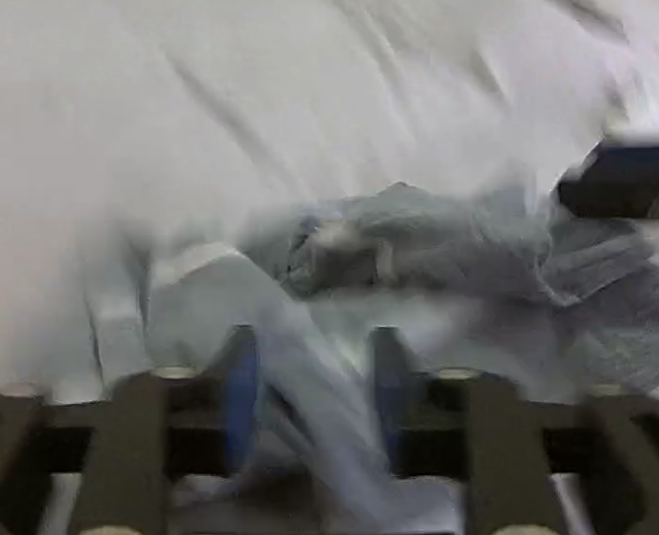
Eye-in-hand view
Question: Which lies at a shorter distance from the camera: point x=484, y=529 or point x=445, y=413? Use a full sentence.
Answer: From the camera's viewpoint, the closer of point x=484, y=529 and point x=445, y=413 is point x=484, y=529.

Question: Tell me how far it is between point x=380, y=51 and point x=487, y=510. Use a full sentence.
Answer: The real-world distance between point x=380, y=51 and point x=487, y=510 is approximately 31.0 inches.

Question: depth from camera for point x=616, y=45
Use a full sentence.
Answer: The distance from the camera to point x=616, y=45 is 32.9 inches.

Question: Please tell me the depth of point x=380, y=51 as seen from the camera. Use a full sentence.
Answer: The picture puts point x=380, y=51 at a depth of 31.7 inches.

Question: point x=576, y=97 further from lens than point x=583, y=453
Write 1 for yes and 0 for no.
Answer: 1

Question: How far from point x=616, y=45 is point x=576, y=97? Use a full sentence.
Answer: The vector from point x=576, y=97 to point x=616, y=45 has a length of 6.6 inches.

